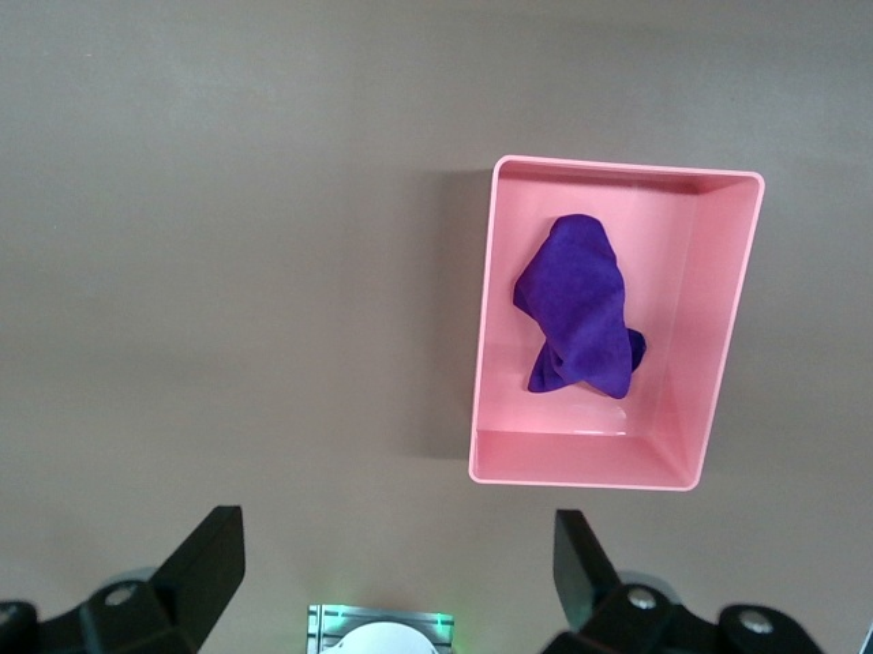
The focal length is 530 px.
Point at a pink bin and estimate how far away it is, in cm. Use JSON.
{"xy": [600, 470], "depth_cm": 56.3}
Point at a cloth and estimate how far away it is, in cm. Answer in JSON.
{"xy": [581, 301], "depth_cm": 55.0}
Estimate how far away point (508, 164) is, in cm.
48.3
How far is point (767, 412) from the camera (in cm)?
62.9
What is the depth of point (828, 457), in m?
0.647
